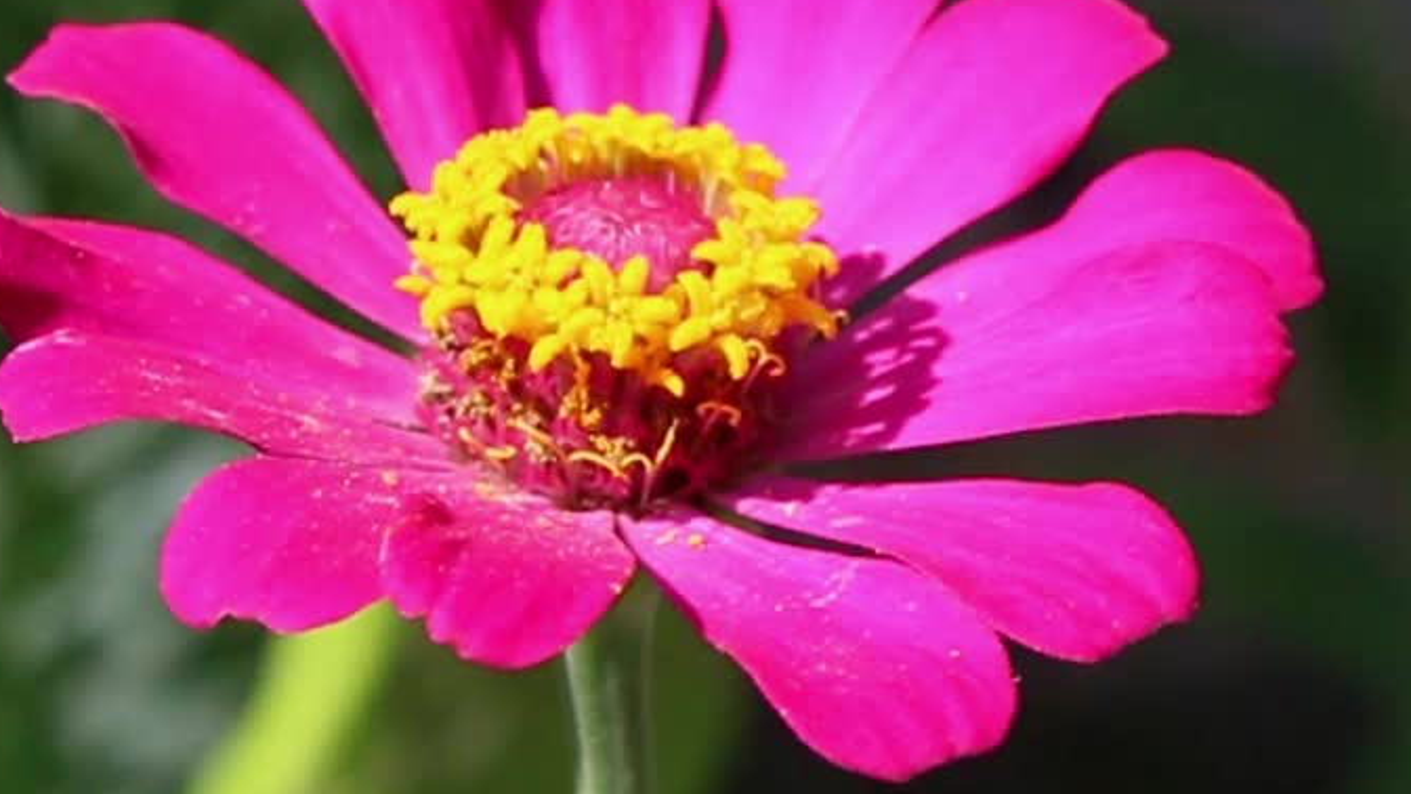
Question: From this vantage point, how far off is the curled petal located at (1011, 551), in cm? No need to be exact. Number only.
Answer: 23

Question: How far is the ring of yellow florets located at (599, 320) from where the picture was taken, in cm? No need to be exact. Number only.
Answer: 24

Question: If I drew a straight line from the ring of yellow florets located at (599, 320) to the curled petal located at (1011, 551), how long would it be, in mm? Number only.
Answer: 28

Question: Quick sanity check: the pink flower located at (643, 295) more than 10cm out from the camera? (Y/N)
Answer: Y

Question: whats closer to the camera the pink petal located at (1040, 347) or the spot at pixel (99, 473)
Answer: pink petal located at (1040, 347)

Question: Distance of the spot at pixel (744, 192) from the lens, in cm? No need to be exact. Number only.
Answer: 25

